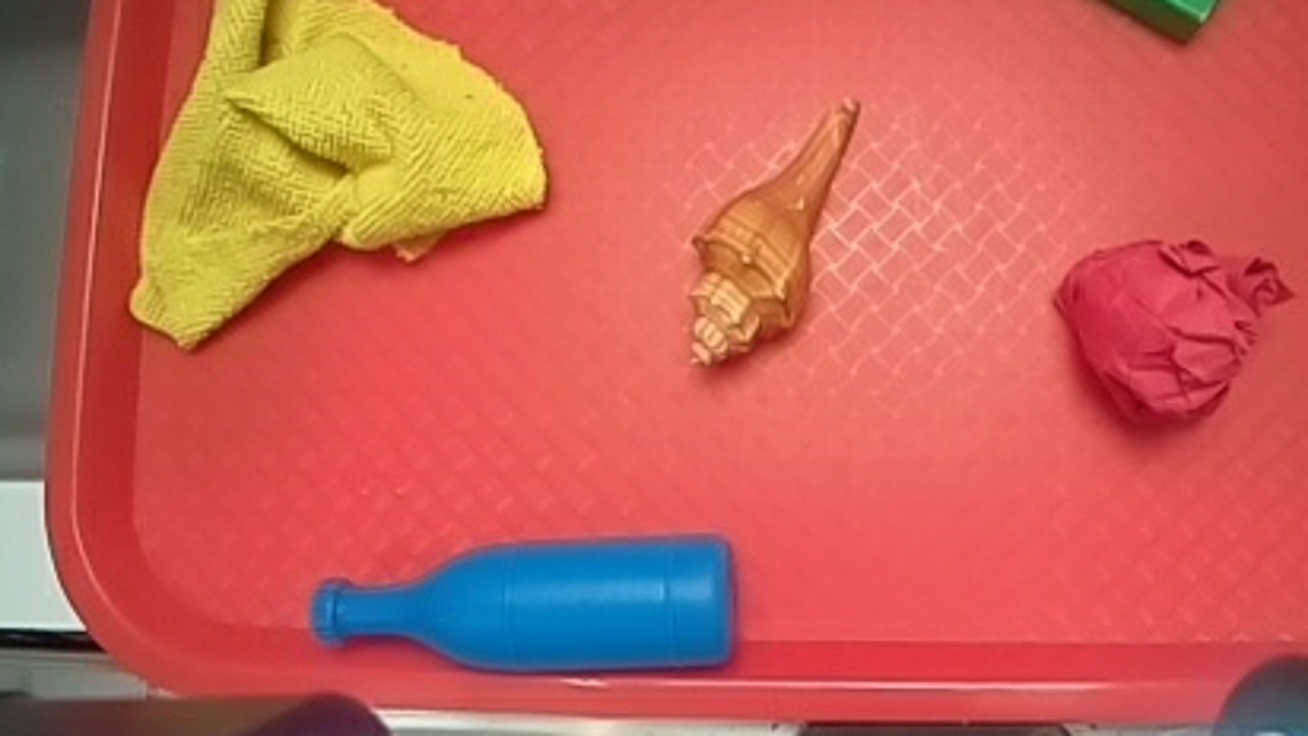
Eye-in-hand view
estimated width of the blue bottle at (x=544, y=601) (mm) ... 33
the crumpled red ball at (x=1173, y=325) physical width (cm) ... 5.2
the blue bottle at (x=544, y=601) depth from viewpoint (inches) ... 10.8
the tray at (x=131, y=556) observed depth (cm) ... 30.5
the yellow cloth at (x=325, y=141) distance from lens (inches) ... 11.8
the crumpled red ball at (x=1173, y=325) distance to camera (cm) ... 27.7
